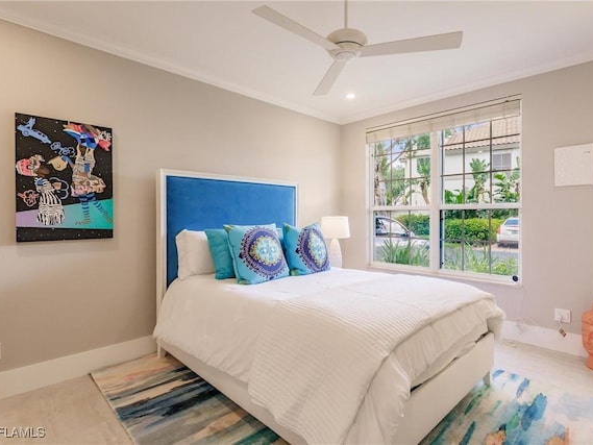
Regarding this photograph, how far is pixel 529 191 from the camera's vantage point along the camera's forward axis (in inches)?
122

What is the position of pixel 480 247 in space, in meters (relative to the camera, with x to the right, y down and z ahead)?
(1.96, 0.27, 3.51)

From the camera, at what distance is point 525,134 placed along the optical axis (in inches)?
122

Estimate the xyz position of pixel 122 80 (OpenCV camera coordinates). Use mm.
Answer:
(-1432, -1169, 2814)

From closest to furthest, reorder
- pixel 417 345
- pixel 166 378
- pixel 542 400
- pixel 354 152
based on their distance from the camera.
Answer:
pixel 417 345
pixel 542 400
pixel 166 378
pixel 354 152

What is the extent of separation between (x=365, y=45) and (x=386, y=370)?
1.73 meters

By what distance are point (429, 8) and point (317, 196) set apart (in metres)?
2.57

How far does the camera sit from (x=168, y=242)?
9.48ft

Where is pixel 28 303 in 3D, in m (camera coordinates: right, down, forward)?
(-1.87, 0.57, 2.41)

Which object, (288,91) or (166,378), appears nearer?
(166,378)

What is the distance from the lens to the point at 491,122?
3411 mm

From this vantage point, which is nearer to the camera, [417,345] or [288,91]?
[417,345]

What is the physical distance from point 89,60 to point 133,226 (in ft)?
4.36

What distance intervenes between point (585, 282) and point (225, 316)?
9.78 ft

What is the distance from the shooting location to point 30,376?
2.41m

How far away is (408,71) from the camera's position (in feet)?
10.4

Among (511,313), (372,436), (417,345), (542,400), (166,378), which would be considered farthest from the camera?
(511,313)

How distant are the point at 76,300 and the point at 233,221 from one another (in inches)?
55.5

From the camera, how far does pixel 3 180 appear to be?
7.55 ft

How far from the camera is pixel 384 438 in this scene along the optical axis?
1.29m

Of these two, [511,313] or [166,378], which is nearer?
[166,378]

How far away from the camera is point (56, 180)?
248 cm

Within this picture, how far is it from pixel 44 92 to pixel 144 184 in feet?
3.01
